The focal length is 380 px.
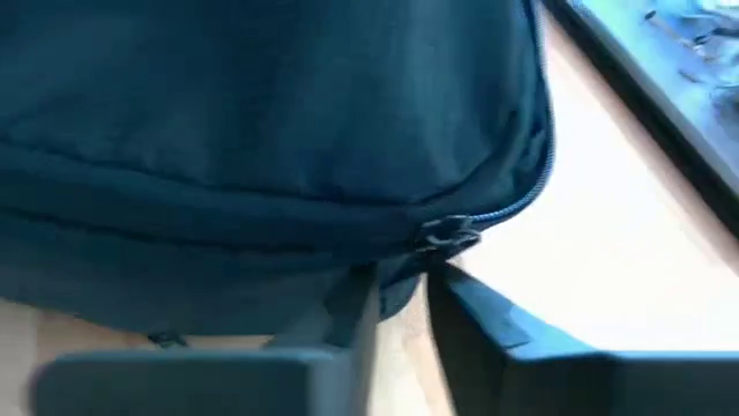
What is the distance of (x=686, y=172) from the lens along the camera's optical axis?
0.959ft

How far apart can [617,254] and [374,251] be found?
0.204 metres

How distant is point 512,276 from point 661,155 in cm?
20.2

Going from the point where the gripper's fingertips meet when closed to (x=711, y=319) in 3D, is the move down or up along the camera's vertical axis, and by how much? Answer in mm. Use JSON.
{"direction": "down", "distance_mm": 48}

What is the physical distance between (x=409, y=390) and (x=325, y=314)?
0.359ft

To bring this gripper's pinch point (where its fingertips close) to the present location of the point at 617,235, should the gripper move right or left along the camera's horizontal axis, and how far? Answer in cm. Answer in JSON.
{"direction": "right", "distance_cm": 15.0}

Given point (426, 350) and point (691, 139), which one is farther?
point (691, 139)

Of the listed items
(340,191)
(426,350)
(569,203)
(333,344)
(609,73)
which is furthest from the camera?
(609,73)

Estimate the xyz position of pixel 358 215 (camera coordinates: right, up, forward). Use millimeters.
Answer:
(-3, -1, 93)

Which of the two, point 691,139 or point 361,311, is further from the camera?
point 691,139

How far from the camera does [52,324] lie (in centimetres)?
13.5

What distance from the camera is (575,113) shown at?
29.4 centimetres

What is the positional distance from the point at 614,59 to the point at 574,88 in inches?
2.66

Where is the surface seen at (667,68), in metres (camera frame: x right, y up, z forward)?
(1.803, 0.850, 2.238)

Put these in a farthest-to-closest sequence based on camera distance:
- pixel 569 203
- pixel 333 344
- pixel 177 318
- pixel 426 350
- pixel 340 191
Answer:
pixel 569 203 → pixel 426 350 → pixel 177 318 → pixel 340 191 → pixel 333 344

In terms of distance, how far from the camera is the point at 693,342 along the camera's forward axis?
0.701 ft

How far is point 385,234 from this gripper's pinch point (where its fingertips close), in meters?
0.020

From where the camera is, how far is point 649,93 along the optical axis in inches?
12.28

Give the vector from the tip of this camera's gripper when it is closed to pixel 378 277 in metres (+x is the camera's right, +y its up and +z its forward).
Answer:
(-0.008, 0.001, -0.011)

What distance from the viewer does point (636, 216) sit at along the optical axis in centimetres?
25.4

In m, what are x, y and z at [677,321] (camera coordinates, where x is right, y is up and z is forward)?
(0.181, -0.066, 0.218)

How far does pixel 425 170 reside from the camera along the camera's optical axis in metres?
0.094

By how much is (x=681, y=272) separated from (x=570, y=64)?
0.633 ft

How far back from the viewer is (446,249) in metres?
0.096

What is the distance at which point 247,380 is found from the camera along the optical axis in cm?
3.5

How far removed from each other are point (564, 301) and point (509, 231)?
0.047 m

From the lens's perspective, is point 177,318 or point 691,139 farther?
point 691,139
